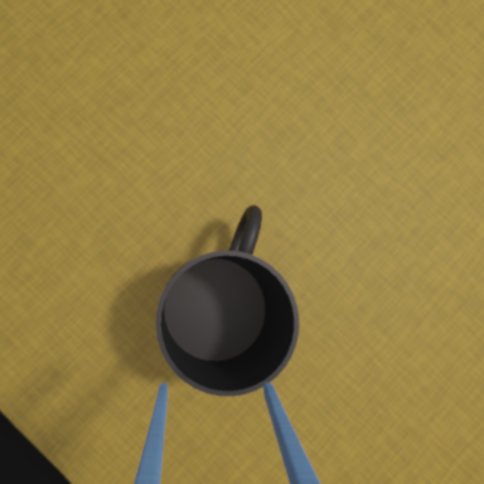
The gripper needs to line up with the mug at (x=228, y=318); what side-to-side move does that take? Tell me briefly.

2.0 cm right, approximately.

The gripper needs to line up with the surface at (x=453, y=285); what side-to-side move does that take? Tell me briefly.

20.5 cm right, approximately.

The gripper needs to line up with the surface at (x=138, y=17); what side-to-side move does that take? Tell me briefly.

5.4 cm left, approximately.

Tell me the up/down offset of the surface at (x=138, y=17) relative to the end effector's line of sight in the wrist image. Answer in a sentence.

Moving 20.2 cm up aligns it.

